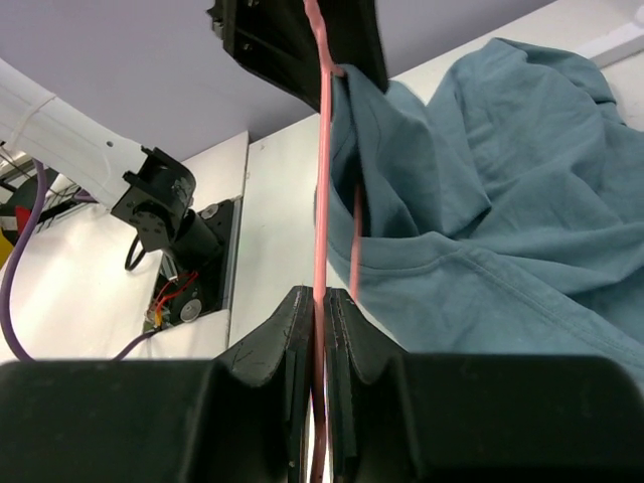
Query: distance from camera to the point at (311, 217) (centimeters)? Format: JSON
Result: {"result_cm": 49.2}
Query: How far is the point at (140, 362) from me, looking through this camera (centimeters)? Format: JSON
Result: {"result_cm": 3.4}
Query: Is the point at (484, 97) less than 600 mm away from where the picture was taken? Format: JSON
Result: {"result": true}
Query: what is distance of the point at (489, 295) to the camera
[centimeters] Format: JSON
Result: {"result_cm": 29.8}
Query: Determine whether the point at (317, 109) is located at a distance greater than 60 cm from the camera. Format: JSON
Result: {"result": false}
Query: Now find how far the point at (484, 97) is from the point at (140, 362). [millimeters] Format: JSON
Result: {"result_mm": 433}
